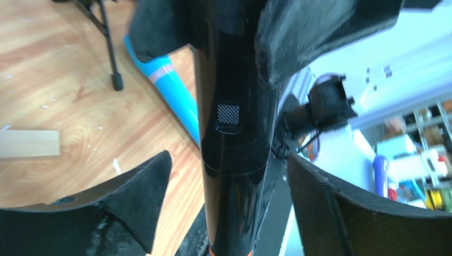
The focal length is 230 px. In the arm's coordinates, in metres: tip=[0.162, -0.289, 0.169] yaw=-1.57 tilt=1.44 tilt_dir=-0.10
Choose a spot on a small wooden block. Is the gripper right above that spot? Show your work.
Small wooden block: at (22, 143)
Going straight down, the gripper lands at: (140, 200)
Gap right in the picture ≈ -0.118 m
Gap up in the picture ≈ 0.030 m
Picture right, in the arm's axes = (cos(yaw), sin(yaw)) = (cos(-1.57), sin(-1.57)) = (0.001, -1.000)
Picture up, in the arm's axes = (-sin(yaw), cos(yaw)) = (1.000, 0.001)
Move = gap right * picture right + gap up * picture up = -0.118 * (0.001, -1.000) + 0.030 * (1.000, 0.001) = (0.030, 0.118) m
New position = tip + move = (0.162, -0.289) + (0.030, 0.118) = (0.192, -0.171) m
Length of the move = sqrt(0.030^2 + 0.118^2) = 0.122 m
Lined up (within 0.02 m)? 0.122 >= 0.02, so no
